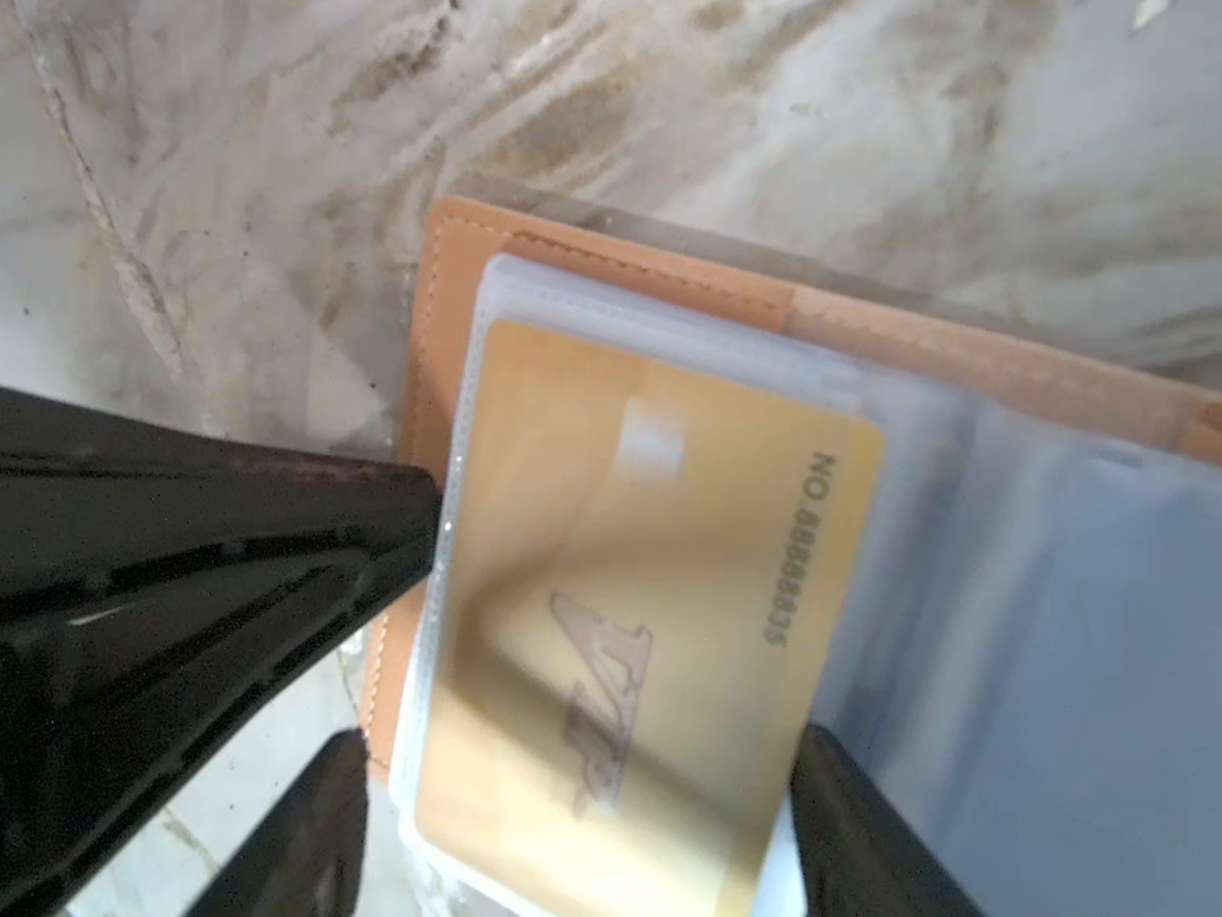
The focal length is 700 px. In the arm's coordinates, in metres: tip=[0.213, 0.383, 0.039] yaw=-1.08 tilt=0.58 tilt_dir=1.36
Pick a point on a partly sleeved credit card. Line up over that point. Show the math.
Partly sleeved credit card: pixel (631, 613)
Going straight down, the gripper lands at: (595, 752)
Error right in the image ≈ 0.005 m
Error up in the image ≈ 0.020 m
Image right, in the arm's axes = (cos(yaw), sin(yaw)) = (cos(-1.08), sin(-1.08)) = (0.471, -0.882)
Image up, in the arm's axes = (-sin(yaw), cos(yaw)) = (0.882, 0.471)
Move = error right × image right + error up × image up = 0.005 × (0.471, -0.882) + 0.020 × (0.882, 0.471) = (0.020, 0.005) m
Goal = tip + move = (0.213, 0.383) + (0.020, 0.005) = (0.233, 0.388) m
Length of the move = √(0.020² + 0.005²) = 0.021 m
Lined up already (within 0.02 m)? 0.021 ≥ 0.02, so no
